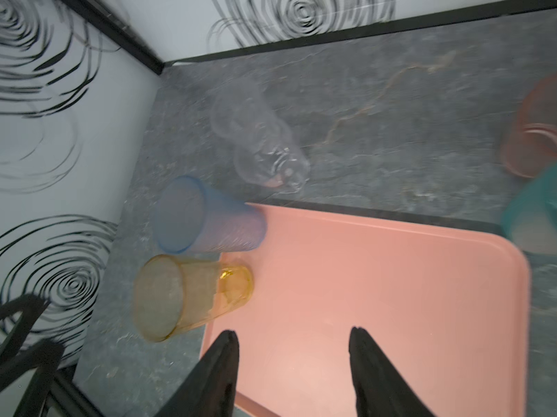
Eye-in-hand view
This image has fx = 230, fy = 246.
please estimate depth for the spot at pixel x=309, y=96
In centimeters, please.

38.4 centimeters

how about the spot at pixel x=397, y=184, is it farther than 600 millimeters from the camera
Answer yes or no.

no

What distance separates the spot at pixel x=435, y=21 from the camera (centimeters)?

31.8 centimeters

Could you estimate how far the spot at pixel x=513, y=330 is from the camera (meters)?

0.218 meters

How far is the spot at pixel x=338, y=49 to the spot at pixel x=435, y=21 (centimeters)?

13.8 centimeters

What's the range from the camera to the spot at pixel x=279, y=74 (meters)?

0.424 meters

